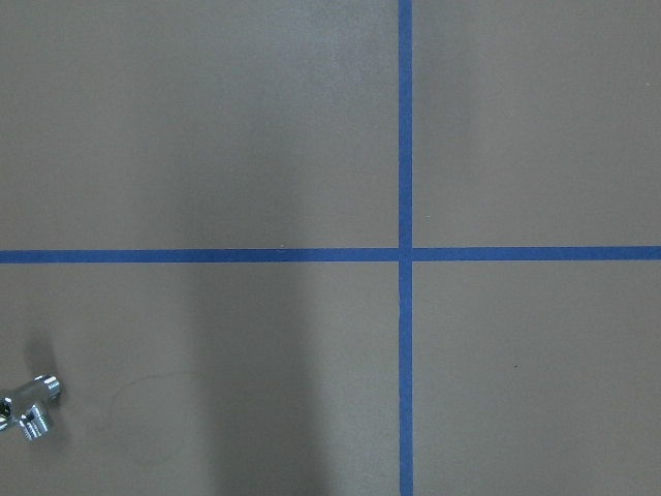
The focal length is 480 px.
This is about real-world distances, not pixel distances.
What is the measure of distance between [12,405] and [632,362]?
442 mm

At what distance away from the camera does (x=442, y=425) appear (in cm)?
36.0

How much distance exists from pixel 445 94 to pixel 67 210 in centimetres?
30.1

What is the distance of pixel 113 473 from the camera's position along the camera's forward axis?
0.371 meters

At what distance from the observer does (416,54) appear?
0.354 metres

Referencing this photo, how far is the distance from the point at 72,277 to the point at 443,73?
32.2 centimetres

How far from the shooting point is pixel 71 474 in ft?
1.223

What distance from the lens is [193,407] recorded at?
0.368m

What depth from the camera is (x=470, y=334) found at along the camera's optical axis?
1.174 ft

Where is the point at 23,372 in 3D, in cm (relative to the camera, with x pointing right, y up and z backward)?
(-24.1, -9.9, -37.2)

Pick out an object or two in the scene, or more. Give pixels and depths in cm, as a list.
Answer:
- pipe [25,408]: 32.9 cm

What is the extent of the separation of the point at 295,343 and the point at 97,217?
0.593ft

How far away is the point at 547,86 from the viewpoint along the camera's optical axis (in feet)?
1.151

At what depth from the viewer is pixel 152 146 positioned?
0.363 metres

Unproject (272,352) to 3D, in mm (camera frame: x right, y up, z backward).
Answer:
(-45, -81, -364)
